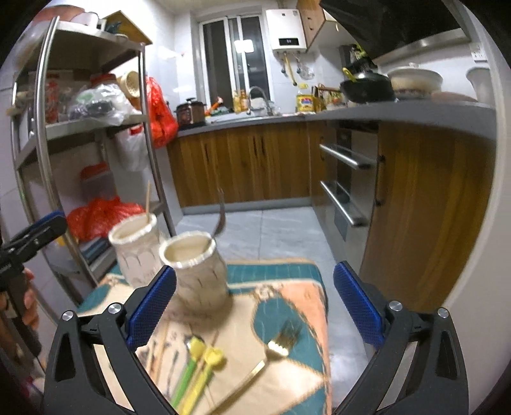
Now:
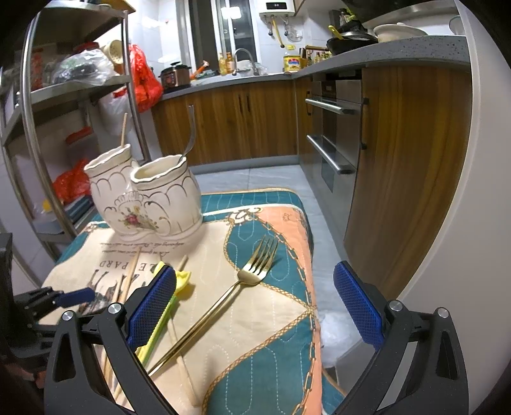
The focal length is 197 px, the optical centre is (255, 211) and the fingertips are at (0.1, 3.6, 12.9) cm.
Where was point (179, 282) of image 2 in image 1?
[214, 358]
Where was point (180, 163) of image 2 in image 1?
[211, 249]
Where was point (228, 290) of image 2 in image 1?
[258, 364]
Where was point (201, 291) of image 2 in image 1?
[233, 364]
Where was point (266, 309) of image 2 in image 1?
[290, 380]
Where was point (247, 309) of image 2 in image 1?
[274, 380]
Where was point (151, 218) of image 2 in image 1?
[182, 296]
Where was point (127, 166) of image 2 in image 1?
[155, 242]
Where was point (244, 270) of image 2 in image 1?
[272, 349]
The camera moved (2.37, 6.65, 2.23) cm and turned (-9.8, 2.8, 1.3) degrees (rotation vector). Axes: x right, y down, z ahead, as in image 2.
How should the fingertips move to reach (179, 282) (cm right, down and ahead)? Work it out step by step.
In image 1: (214, 358)
Lens distortion: noticeable, but triangulation still works here
Without the rotation = (214, 358) rotated by (9.8, -2.8, -1.3) degrees = (211, 313)
Shift in x = 211 - 179 = 32 px
Pixels from centre = 211 - 255 = -44 px
Depth = (focal length * move right - pixels from centre * move ahead) / shift = (197 * 2.37 - (-44) * 2.23) / 32 = (466.89 - (-98.12)) / 32 = 565.01 / 32 = 17.7 cm
Right of the camera ≈ -7.6 cm
Down from the camera ≈ 7.2 cm
From the fingertips = (right, down, depth) - fingertips = (-7.6, 7.2, 17.7) - (0.1, 3.6, 12.9) = (-7.7, 3.6, 4.8) cm
Would closing now pinch that exact spot? no
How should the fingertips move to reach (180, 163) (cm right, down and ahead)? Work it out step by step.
In image 1: (211, 249)
Lens distortion: too large to triangulate
Depth ≈ 22.4 cm
Right of the camera ≈ -9.2 cm
Down from the camera ≈ -5.8 cm
From the fingertips = (right, down, depth) - fingertips = (-9.2, -5.8, 22.4) - (0.1, 3.6, 12.9) = (-9.3, -9.4, 9.5) cm
Would closing now pinch that exact spot? no
